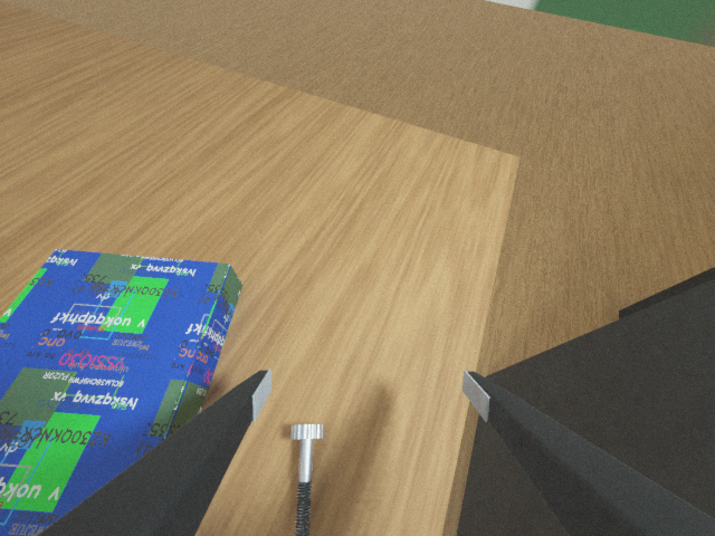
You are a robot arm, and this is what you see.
Prompt: Tell me the distance from the camera to the book near column 101, row 372. No need to be exact.
Response: 15cm

Prompt: How far is the bolt near column 305, row 472 from where the picture was taken? No need to be exact.
Response: 15cm

Prompt: Tell which is farther away: the spot at column 65, row 79 or the spot at column 135, row 151.
Response: The spot at column 65, row 79

Prompt: Work out which of the spot at column 245, row 332 and the spot at column 160, row 413 is closer to the camera.
Response: The spot at column 160, row 413

